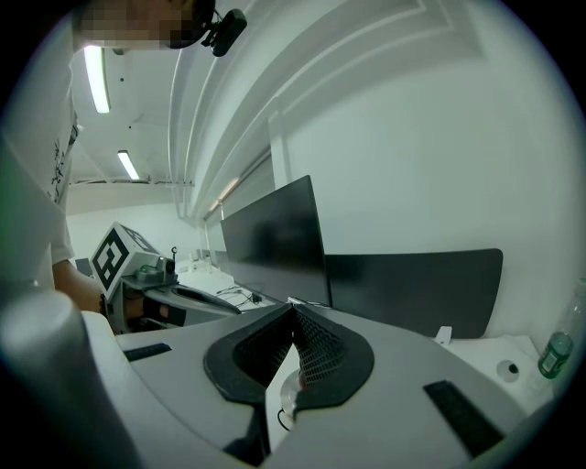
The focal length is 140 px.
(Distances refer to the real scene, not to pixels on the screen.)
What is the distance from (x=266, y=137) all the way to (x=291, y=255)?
93.6 centimetres

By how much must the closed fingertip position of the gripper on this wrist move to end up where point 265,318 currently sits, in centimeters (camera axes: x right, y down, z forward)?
(-1.2, 0.3, -2.4)

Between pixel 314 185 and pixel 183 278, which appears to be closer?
pixel 314 185

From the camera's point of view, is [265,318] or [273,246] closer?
[265,318]

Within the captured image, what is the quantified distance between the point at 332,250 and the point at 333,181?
25.3cm

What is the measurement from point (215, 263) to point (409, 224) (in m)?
1.962

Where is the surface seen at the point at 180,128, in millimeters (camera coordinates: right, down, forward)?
(-1754, -1627, 1474)

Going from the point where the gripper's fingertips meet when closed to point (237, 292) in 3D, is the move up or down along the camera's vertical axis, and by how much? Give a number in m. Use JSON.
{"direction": "down", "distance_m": 0.346}

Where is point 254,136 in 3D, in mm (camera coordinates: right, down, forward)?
(-284, -691, 855)

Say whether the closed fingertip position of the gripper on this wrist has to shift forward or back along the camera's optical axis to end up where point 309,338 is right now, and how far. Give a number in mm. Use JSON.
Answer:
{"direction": "back", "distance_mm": 24}

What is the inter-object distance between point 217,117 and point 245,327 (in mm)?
1734

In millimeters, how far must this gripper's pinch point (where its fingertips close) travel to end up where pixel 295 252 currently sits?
241

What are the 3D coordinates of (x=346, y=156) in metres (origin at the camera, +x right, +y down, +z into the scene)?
(0.180, -0.263, 0.419)

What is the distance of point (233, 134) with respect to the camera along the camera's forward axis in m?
1.009

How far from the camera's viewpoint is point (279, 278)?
0.415 m

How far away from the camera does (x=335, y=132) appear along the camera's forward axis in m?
0.430

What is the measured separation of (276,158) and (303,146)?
16.5 cm

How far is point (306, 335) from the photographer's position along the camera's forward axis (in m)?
0.086

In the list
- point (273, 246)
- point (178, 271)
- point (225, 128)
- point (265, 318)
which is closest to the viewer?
point (265, 318)

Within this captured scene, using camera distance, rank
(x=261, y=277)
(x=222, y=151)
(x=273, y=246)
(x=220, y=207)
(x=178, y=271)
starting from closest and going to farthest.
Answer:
(x=273, y=246) → (x=261, y=277) → (x=222, y=151) → (x=178, y=271) → (x=220, y=207)

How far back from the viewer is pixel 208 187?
1954 mm

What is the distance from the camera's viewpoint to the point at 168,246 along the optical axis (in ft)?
10.125

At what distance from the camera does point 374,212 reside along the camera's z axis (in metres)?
0.381

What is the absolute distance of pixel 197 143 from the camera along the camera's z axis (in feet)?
3.240

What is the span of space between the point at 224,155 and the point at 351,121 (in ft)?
4.535

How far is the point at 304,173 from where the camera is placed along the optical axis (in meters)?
0.565

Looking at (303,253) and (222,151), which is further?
(222,151)
